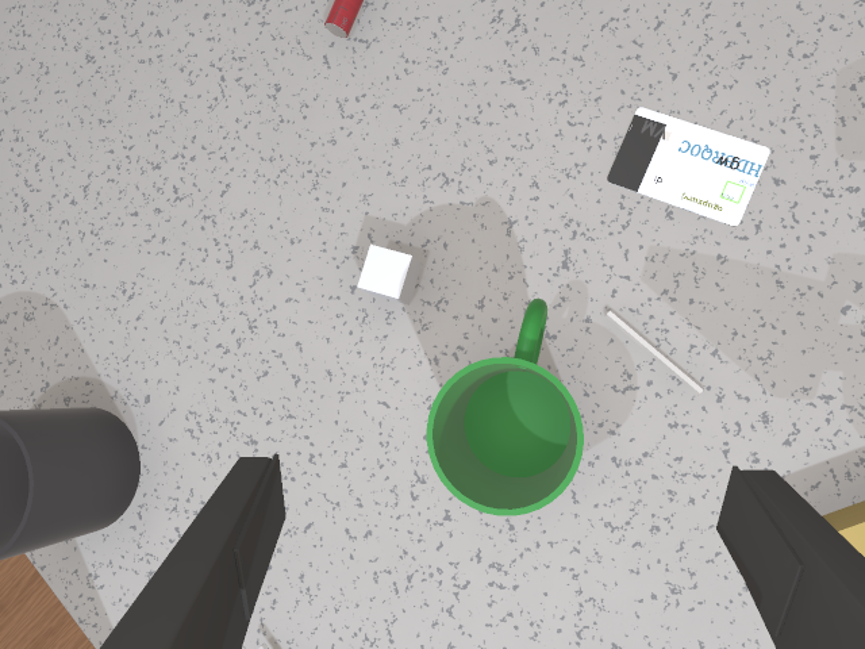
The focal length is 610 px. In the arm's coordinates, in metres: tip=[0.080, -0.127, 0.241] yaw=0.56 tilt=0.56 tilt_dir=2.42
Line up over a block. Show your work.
Block: at (389, 275)
Going straight down, the gripper lands at: (539, 417)
Error right in the image ≈ -0.095 m
Error up in the image ≈ 0.088 m
Image right, in the arm's axes = (cos(yaw), sin(yaw)) = (cos(0.56), sin(0.56)) = (0.847, 0.531)
Image up, in the arm's axes = (-sin(yaw), cos(yaw)) = (-0.531, 0.847)
Move = error right × image right + error up × image up = -0.095 × (0.847, 0.531) + 0.088 × (-0.531, 0.847) = (-0.127, 0.024) m
Goal = tip + move = (0.080, -0.127) + (-0.127, 0.024) = (-0.047, -0.103) m
Length of the move = √((-0.127)² + 0.024²) = 0.129 m
Already lined up (within 0.02 m)? 0.129 ≥ 0.02, so no
